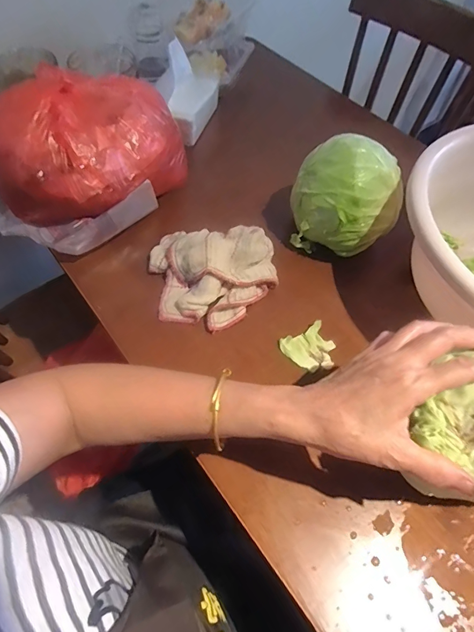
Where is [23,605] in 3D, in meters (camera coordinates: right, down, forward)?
(-0.108, 0.146, 0.198)

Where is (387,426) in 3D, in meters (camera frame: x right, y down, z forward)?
(0.103, 0.076, 0.268)

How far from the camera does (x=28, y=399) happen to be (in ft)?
0.985

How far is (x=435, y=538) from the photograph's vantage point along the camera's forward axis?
1.118 feet

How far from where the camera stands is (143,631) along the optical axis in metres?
0.245

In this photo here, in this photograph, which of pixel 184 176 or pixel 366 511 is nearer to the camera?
pixel 366 511

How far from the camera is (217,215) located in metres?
0.612

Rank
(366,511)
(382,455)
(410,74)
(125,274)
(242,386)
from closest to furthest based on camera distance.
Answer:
(382,455) < (242,386) < (366,511) < (125,274) < (410,74)

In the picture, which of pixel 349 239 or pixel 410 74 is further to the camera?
pixel 410 74

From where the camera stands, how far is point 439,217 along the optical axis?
556mm

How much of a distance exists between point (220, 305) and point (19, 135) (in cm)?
28.6

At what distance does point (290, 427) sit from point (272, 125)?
0.686 meters

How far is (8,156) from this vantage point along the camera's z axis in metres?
0.437

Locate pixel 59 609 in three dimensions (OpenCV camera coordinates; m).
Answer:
(-0.095, 0.157, 0.210)

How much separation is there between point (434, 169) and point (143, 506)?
0.531 metres

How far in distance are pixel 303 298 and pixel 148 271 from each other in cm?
19.1

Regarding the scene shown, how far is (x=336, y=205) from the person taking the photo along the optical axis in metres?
0.445

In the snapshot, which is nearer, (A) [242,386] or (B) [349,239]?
(A) [242,386]

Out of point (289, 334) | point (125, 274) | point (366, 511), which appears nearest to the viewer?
point (366, 511)

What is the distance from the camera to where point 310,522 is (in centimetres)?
34.9

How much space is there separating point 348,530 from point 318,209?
1.105 feet

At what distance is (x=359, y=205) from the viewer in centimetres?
43.9

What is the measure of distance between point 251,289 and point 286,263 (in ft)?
0.220
